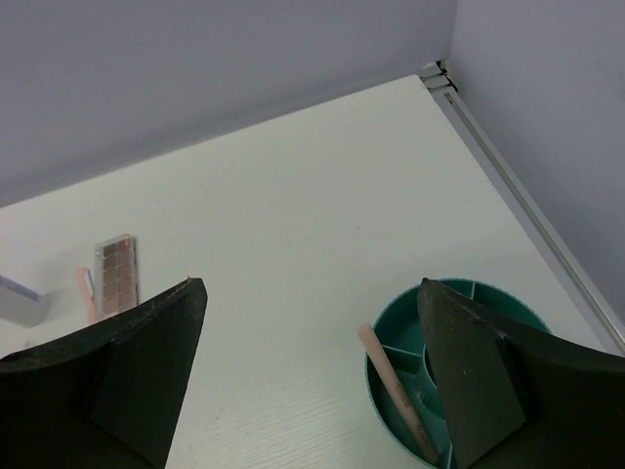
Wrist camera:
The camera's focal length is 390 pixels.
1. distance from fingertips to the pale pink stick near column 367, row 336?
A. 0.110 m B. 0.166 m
B
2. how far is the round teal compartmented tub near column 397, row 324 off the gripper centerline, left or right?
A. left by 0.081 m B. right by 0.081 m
B
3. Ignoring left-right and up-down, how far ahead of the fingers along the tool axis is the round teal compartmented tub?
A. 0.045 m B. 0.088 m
B
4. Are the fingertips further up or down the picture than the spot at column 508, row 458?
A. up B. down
A
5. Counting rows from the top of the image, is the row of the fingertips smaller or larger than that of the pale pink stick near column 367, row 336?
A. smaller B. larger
A
